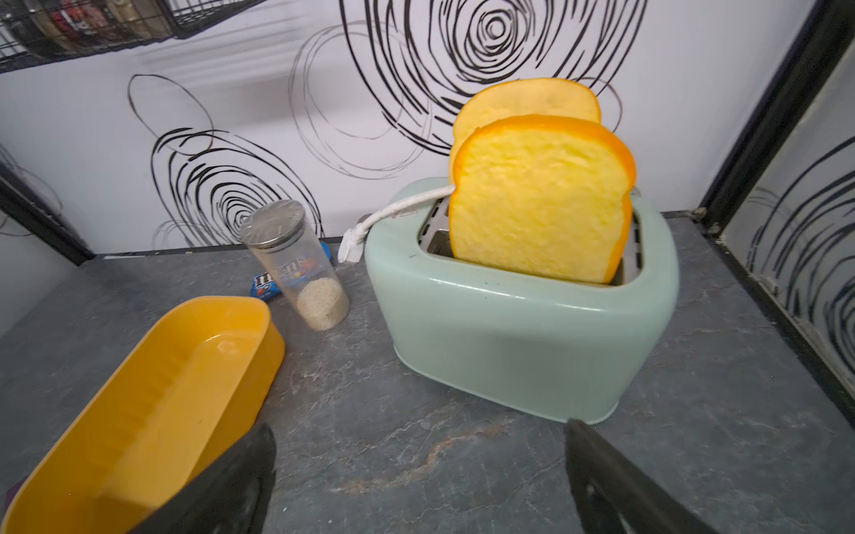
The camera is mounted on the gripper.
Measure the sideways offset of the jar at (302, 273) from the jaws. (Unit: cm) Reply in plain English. The left/right gap between the gripper fingers and the jar at (302, 273) measures 13.1 centimeters left.
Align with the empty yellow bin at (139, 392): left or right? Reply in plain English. To center on the empty yellow bin at (139, 392), the arm must translate left.
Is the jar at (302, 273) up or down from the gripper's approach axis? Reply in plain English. To aim directly at the jar at (302, 273), the end effector must shift, in its own frame, down.
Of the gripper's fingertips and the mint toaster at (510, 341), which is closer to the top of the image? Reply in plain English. The mint toaster at (510, 341) is closer to the top edge than the gripper's fingertips.
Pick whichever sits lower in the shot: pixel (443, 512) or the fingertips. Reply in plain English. In the shot, pixel (443, 512) appears lower than the fingertips.
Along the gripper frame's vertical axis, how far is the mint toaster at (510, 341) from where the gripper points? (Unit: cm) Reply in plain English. The up/down offset of the mint toaster at (510, 341) from the tool axis, in the end effector's frame, is 5.4 centimeters down.
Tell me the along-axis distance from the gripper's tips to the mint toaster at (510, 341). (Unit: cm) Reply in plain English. Along the gripper's pointing direction, the mint toaster at (510, 341) lies ahead of the fingertips by 10.7 centimeters.
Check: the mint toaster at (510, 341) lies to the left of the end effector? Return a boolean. false
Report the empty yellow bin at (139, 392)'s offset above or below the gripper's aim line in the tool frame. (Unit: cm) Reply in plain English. The up/down offset of the empty yellow bin at (139, 392) from the tool axis, in the tool frame, is 19.0 centimeters down.
